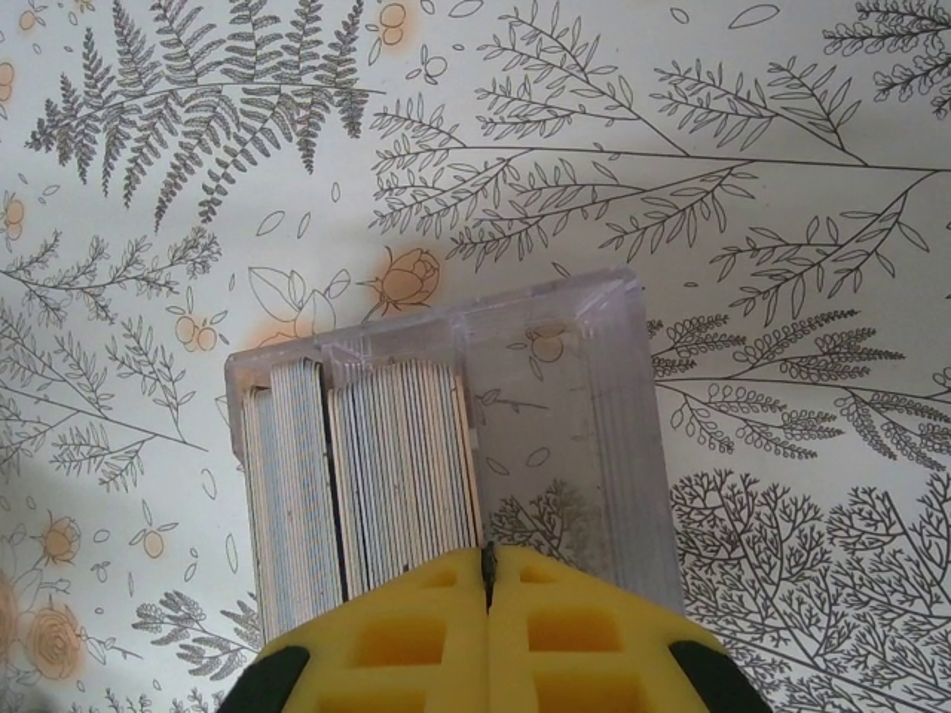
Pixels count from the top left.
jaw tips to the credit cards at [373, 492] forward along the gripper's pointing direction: 20 millimetres.
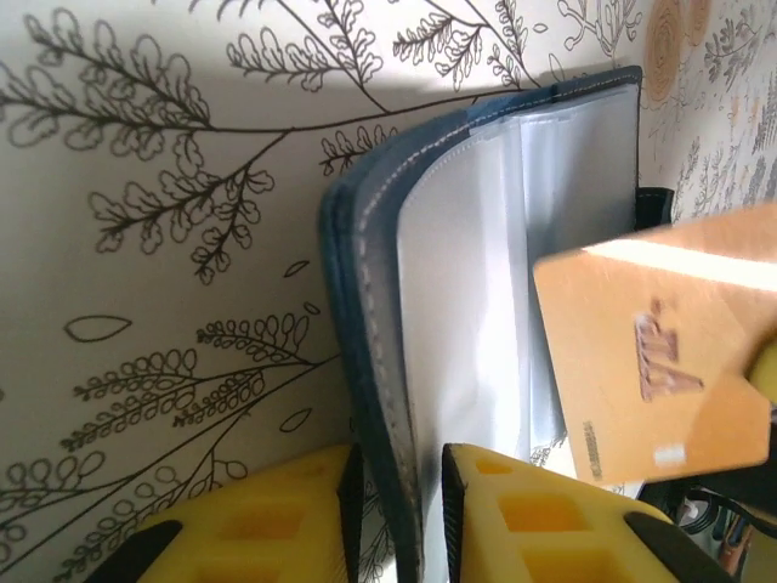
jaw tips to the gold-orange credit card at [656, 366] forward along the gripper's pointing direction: 33 millimetres.
